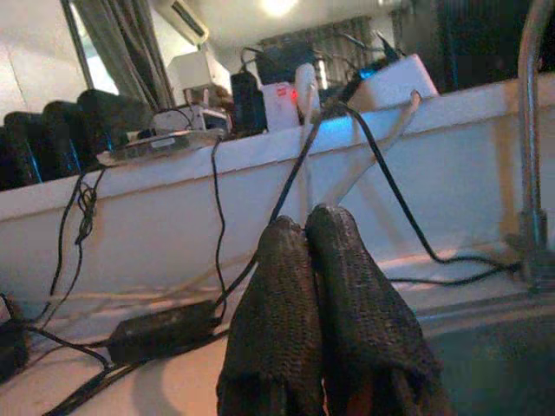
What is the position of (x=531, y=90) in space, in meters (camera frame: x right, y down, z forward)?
(0.253, -0.118, 0.349)

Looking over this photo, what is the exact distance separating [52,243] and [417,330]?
525mm

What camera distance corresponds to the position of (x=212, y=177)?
0.432m

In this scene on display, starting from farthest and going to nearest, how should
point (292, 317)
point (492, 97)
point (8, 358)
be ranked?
point (8, 358), point (492, 97), point (292, 317)

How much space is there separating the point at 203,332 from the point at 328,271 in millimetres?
412

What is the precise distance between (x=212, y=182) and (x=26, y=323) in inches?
13.35

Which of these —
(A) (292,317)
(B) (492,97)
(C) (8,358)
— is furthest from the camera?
(C) (8,358)

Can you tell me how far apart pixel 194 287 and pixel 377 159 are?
0.288 metres

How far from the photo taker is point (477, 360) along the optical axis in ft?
1.225

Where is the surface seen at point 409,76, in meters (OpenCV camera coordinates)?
(0.139, -0.140, 0.371)

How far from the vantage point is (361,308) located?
0.062 metres

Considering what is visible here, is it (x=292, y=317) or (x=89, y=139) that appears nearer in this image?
(x=292, y=317)

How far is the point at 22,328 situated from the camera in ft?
1.576

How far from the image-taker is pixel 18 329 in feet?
1.563

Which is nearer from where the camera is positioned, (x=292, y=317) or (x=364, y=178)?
(x=292, y=317)

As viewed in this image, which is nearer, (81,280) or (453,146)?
(453,146)

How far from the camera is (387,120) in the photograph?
0.396 meters

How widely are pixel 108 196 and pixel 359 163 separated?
0.315 meters

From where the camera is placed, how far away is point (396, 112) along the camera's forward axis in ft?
1.278

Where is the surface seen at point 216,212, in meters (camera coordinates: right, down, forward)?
(-0.080, 0.006, 0.443)

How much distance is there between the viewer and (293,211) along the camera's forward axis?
1.438 ft

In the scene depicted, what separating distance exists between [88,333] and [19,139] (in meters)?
0.295

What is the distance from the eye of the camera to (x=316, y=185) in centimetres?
43.4
